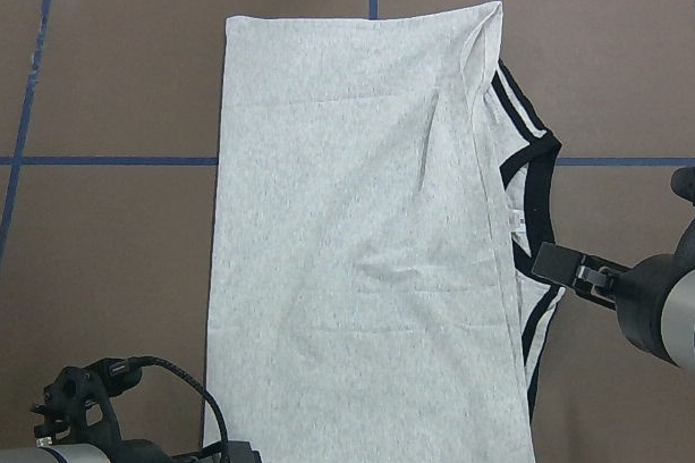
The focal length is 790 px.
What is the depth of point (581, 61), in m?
0.948
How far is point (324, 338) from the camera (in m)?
0.820
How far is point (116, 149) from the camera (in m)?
0.900
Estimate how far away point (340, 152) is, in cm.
89.5
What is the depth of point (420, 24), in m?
0.938
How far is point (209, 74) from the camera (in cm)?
93.7
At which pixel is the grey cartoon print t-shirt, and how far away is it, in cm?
(376, 314), 82.7 cm
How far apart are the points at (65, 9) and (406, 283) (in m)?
0.545
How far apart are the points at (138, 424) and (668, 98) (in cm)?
69.2
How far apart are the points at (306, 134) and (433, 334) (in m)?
0.273
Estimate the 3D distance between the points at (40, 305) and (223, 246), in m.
0.199
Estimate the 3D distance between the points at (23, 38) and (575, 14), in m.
0.667
